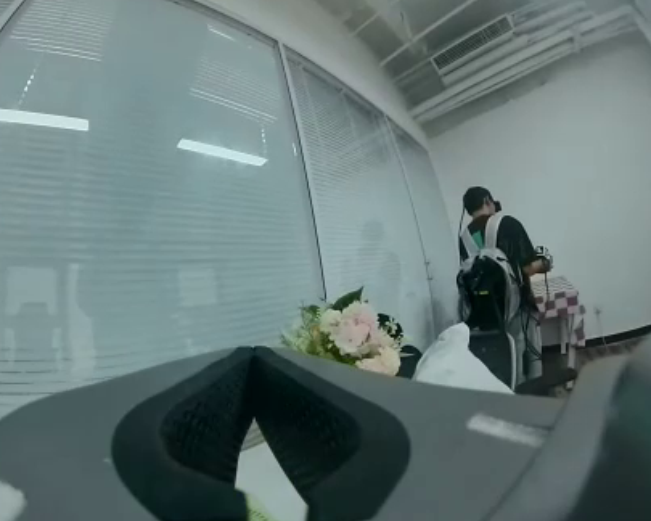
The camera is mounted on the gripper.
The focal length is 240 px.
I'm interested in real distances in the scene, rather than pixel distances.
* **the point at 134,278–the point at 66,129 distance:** 373 millimeters.
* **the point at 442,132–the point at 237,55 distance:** 2638 millimeters.
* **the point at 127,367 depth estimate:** 357 millimeters.
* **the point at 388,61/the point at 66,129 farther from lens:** The point at 388,61.
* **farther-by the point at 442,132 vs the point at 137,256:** 2186 millimeters.
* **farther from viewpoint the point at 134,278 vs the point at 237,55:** The point at 237,55.
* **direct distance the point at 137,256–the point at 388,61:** 2968 millimeters.
